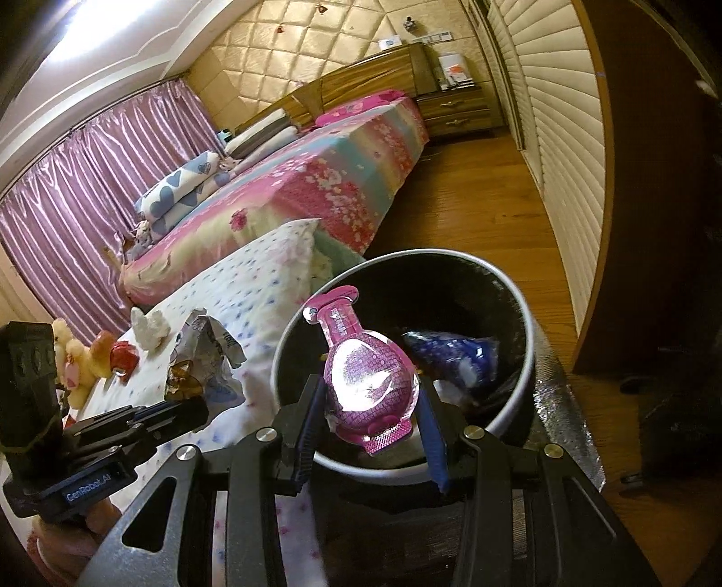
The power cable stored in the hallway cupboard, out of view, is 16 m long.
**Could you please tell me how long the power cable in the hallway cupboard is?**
The power cable is 16 m long.

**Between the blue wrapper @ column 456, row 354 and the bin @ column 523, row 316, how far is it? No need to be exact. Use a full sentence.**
As the crow flies, the bin @ column 523, row 316 to the blue wrapper @ column 456, row 354 is 3 inches.

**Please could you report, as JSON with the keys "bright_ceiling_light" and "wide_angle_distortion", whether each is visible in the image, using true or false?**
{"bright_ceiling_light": true, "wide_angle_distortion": true}

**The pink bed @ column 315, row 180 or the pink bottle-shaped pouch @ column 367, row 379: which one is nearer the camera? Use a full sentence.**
From the camera's viewpoint, the closer of the pink bed @ column 315, row 180 and the pink bottle-shaped pouch @ column 367, row 379 is the pink bottle-shaped pouch.

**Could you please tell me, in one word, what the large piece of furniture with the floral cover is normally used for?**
Sleeping

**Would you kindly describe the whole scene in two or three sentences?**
A gripper holds a shiny pink packet over an open round bin in a bedroom, while a second gripper on the left holds a crumpled wrapper. Behind them are a bed with a colourful floral cover, a wooden bedside cabinet and shiny purple curtains. The floor is brown wood, and a louvred door stands on the right.

